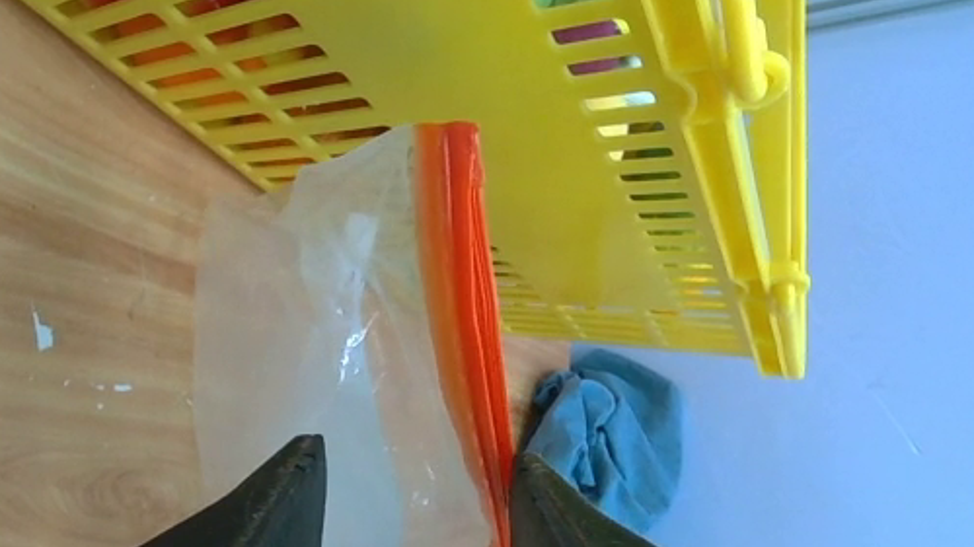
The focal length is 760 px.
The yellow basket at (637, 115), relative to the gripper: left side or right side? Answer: Right.
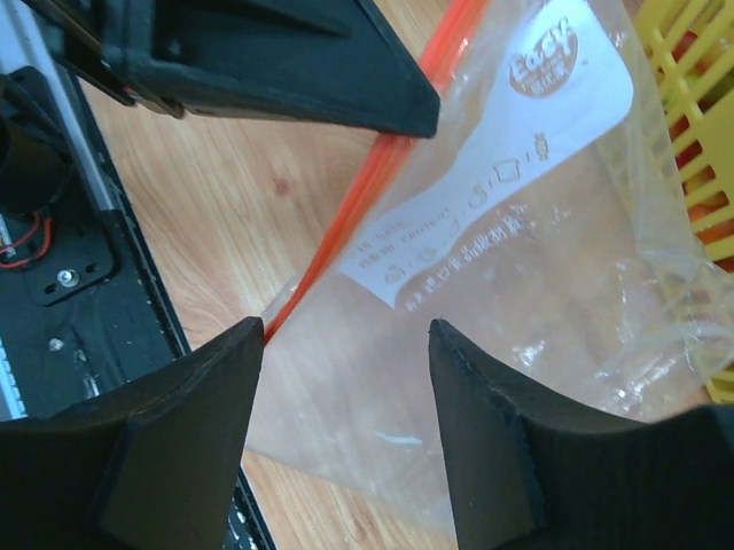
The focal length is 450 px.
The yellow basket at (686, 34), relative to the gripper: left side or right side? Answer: Right.
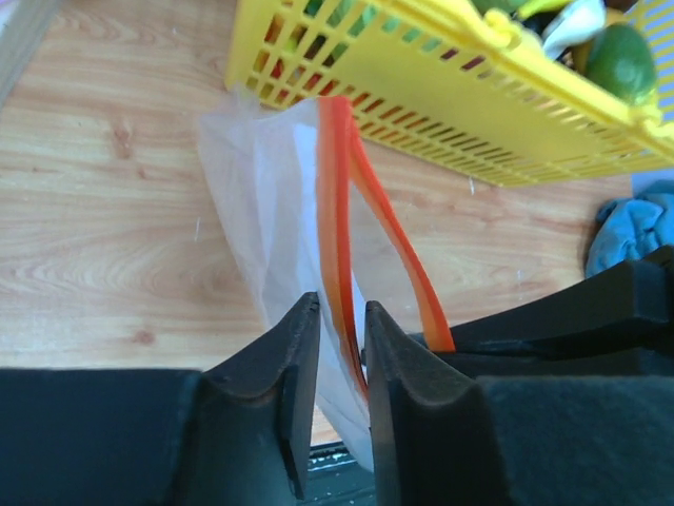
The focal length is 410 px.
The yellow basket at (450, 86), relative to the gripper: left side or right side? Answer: Right.
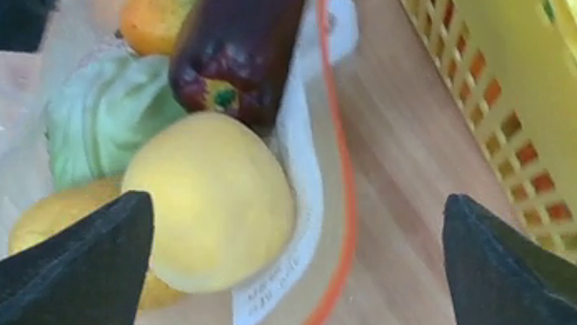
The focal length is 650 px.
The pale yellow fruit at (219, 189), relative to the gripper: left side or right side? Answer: Left.
